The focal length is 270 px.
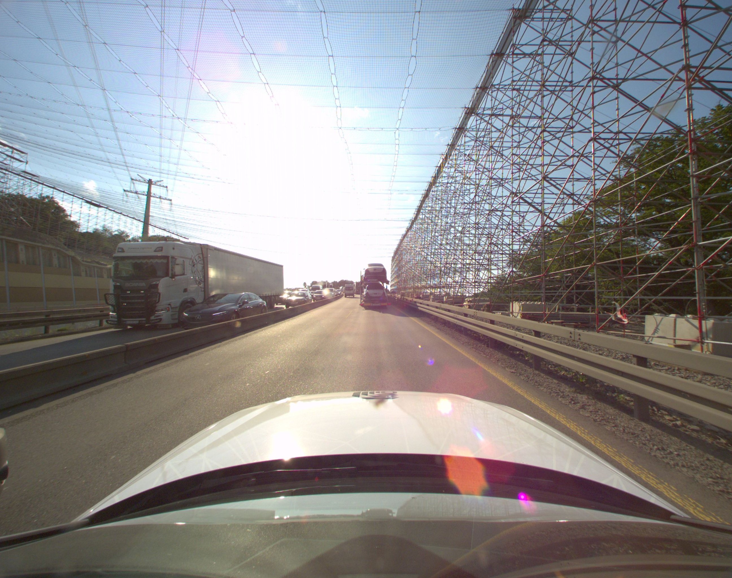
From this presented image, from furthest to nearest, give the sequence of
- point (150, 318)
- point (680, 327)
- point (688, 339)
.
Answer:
point (150, 318), point (680, 327), point (688, 339)

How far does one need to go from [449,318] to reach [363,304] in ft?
40.0

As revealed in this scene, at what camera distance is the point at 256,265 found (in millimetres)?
20677

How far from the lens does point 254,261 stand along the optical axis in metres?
20.3

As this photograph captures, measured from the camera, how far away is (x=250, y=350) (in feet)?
22.9

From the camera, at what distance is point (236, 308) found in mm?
11196

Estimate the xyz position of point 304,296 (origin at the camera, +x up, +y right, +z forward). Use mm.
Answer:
(-849, -6147, 25361)

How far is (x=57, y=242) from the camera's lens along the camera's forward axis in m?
65.0

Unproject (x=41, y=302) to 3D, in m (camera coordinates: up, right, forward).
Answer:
(-2.50, -55.76, 46.34)

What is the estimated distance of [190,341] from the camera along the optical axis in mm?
7416

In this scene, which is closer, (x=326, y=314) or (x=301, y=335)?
(x=301, y=335)

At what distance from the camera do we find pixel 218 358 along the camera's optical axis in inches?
247

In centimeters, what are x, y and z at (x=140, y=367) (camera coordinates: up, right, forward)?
(-162, -476, 564)

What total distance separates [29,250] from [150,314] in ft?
199

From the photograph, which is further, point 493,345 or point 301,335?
point 301,335

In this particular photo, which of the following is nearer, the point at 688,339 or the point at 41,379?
the point at 41,379

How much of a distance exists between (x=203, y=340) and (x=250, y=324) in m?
3.19

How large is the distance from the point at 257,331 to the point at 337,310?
9.91m

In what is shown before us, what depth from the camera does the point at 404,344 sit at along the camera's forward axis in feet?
25.0

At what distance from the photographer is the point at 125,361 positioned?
17.9ft

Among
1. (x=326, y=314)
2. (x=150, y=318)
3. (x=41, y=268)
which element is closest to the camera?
(x=150, y=318)

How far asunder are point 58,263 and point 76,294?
6169 millimetres

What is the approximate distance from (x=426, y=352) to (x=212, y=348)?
562cm
